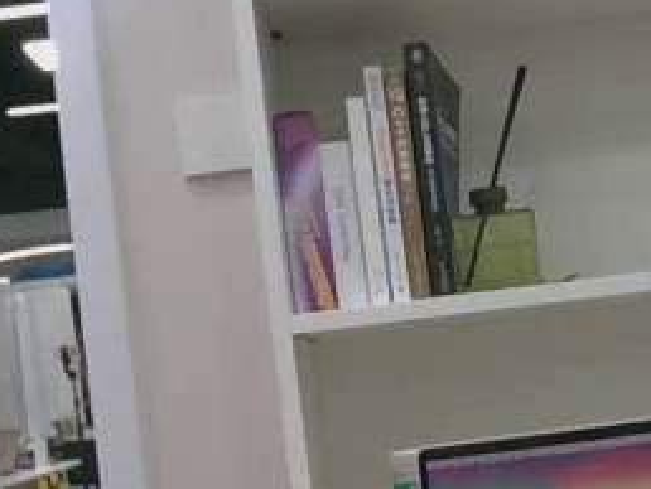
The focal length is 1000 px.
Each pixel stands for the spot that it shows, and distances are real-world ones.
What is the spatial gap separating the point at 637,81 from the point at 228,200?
503mm

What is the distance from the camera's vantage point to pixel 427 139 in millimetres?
995

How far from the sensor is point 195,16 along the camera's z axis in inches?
48.32

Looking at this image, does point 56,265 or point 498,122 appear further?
point 56,265

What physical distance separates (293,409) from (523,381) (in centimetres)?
34.5

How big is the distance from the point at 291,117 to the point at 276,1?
12.9cm

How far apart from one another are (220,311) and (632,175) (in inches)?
20.12

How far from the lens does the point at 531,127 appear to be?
1178 mm

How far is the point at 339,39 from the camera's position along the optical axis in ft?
3.893

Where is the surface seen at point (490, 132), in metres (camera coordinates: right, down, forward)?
(0.196, -0.131, 1.181)

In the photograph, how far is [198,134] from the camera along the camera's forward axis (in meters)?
1.203

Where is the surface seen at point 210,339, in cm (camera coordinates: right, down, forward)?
(-13.2, 11.3, 117.9)

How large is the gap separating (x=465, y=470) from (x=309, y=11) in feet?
1.730

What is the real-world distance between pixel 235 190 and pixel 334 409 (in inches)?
11.12

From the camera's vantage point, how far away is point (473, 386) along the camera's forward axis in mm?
1146

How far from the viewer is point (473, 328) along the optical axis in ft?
3.784

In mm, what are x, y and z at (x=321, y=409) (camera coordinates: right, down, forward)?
(-3, 193, 1151)

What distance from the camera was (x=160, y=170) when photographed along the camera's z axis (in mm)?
1207

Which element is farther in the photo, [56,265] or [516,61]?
[56,265]

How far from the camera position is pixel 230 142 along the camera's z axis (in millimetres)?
1197
